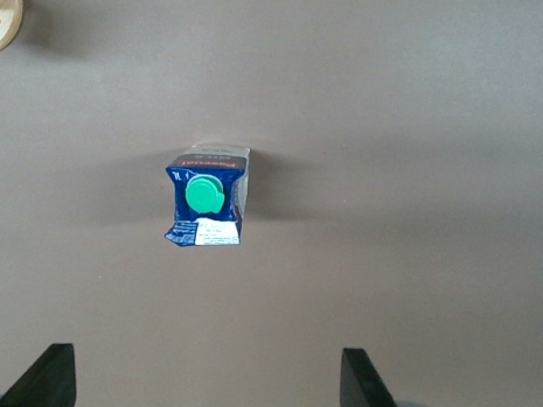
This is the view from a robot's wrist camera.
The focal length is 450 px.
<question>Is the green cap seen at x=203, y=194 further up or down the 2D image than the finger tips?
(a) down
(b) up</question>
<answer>(b)</answer>
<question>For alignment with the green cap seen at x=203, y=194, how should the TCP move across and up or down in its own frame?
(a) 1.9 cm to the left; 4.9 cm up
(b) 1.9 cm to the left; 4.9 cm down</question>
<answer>(a)</answer>
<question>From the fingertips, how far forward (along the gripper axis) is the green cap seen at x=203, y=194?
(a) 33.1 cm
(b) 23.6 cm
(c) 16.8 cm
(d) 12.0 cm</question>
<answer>(b)</answer>
